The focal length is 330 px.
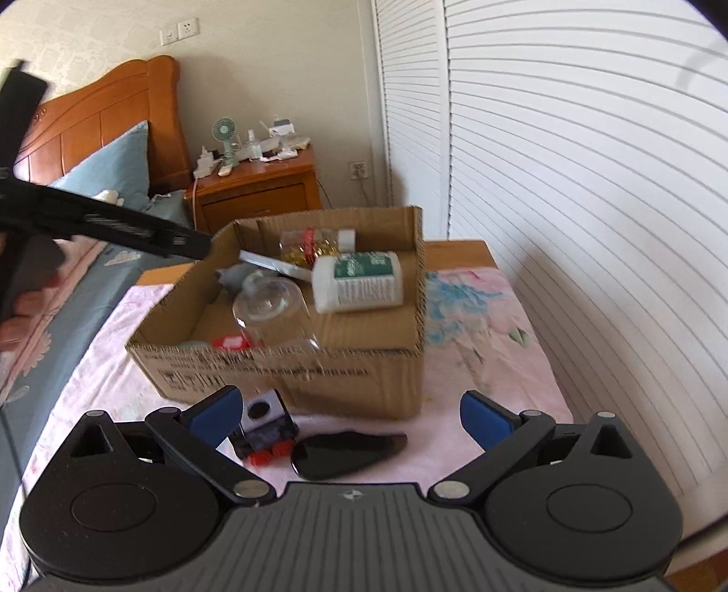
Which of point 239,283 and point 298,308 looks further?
point 239,283

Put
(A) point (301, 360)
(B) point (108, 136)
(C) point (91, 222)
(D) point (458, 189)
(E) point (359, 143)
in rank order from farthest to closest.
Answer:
(E) point (359, 143)
(B) point (108, 136)
(D) point (458, 189)
(A) point (301, 360)
(C) point (91, 222)

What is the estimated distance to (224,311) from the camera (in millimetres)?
370

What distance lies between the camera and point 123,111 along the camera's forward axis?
972 mm

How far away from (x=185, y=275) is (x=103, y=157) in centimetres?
111.6

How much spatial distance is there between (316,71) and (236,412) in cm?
149.9

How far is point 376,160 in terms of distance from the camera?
4.803ft

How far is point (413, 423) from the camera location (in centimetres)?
25.6

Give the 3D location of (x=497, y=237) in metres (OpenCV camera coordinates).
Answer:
(0.268, -0.140, 0.579)

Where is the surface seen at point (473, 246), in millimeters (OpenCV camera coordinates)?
(171, -94, 452)

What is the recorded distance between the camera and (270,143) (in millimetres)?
1224

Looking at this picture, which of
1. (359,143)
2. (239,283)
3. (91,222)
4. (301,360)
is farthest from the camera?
(359,143)

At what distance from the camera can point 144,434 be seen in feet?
0.249

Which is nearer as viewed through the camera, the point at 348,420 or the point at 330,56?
the point at 348,420

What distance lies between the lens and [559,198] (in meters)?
0.372

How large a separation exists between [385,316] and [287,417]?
5.70 inches

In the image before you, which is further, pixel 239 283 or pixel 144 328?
pixel 239 283

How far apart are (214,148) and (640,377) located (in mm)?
1569

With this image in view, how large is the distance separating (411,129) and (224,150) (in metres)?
0.799

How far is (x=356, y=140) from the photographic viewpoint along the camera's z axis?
1401 millimetres

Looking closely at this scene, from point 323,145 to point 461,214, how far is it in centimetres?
94.3

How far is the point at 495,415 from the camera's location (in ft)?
0.337

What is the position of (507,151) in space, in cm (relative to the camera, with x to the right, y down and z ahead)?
(25.1, -26.1, 46.5)
